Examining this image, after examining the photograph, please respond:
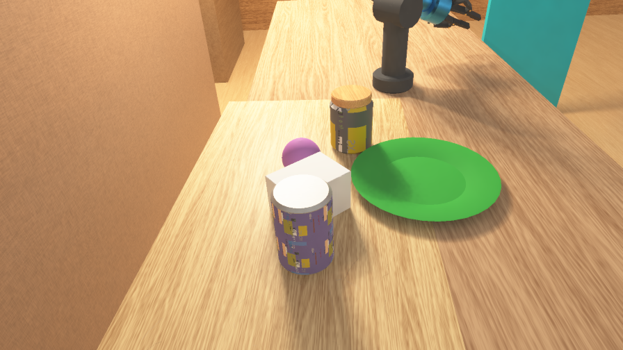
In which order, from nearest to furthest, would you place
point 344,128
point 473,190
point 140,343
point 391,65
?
point 140,343, point 473,190, point 344,128, point 391,65

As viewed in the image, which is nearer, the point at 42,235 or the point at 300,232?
the point at 300,232

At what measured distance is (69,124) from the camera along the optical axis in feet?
2.808

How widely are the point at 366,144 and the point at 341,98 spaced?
0.101m

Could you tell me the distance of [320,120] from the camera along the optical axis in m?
0.870

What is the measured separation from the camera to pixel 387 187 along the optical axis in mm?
660

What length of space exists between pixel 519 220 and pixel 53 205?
32.19 inches

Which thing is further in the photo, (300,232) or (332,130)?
(332,130)

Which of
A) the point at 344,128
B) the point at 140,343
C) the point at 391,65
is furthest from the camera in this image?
the point at 391,65

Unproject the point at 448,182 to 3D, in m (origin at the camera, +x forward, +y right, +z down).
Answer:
(0.662, 0.220, 0.013)

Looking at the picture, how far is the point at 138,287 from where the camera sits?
0.523 metres

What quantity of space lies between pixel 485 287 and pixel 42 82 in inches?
32.60

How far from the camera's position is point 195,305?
49.5 cm

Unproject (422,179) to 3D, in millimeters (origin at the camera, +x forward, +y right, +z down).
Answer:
(673, 181, 7)

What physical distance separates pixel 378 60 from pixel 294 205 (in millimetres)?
795

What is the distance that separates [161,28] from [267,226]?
1.052m

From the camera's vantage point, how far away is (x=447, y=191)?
2.115ft

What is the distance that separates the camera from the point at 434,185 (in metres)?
0.658

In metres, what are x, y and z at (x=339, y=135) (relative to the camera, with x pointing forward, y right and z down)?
(0.734, 0.050, -0.071)

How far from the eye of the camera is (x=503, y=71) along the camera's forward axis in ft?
3.394

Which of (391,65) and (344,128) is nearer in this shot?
(344,128)

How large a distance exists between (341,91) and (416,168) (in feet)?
0.614

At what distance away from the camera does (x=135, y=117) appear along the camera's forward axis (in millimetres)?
1157
